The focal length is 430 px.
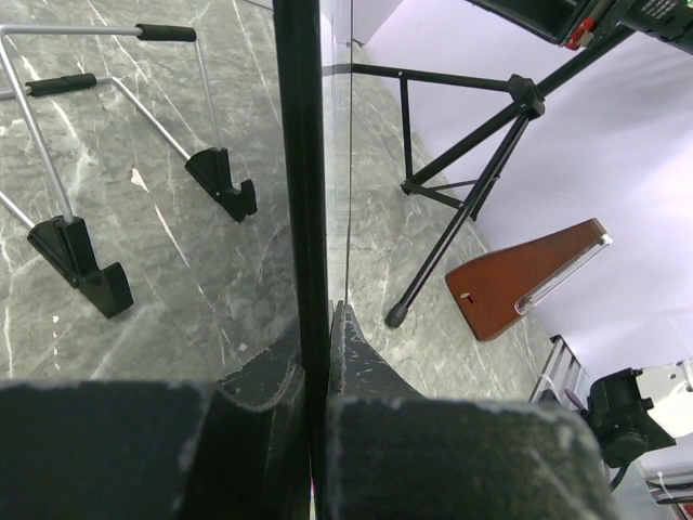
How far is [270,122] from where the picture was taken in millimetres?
513

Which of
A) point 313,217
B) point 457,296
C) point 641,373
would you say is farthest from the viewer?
point 457,296

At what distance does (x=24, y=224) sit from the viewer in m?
0.271

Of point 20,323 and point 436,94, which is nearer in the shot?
point 20,323

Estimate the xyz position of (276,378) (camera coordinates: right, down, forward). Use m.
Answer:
(-0.013, 0.022, 0.082)

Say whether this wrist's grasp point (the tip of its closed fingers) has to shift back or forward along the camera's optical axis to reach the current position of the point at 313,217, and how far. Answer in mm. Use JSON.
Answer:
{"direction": "back", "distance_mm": 77}

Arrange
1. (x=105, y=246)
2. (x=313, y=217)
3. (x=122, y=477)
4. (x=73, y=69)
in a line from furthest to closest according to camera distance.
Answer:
(x=73, y=69), (x=105, y=246), (x=313, y=217), (x=122, y=477)

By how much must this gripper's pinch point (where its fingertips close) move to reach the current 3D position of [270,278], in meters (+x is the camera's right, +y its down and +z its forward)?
(-0.063, -0.003, 0.241)

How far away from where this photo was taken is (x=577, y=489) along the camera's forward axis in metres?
0.030

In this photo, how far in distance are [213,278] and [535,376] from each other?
21.20 inches

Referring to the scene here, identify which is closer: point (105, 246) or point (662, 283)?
point (105, 246)

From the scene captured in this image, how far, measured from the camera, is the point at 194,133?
1.368 feet

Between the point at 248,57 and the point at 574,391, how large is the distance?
74.0 cm

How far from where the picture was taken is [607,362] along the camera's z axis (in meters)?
0.781

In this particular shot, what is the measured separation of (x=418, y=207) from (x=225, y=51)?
351 millimetres

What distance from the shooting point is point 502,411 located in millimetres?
33

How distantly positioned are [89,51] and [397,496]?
1.538 feet

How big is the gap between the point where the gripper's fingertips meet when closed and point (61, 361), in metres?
0.195

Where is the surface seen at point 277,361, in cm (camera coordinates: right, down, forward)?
(-1.5, 2.1, 9.2)

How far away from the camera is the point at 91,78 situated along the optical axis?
1.167 feet

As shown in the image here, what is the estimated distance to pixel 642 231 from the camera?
69.9cm

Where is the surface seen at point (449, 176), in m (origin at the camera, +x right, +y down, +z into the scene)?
(0.207, -0.171, 0.836)

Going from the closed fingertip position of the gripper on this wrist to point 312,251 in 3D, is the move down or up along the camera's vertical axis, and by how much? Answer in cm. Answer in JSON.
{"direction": "up", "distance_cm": 2.0}

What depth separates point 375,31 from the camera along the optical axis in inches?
34.34

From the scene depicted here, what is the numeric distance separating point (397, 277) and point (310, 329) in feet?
1.490

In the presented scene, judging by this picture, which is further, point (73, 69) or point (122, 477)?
point (73, 69)

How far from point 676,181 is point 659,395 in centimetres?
38.3
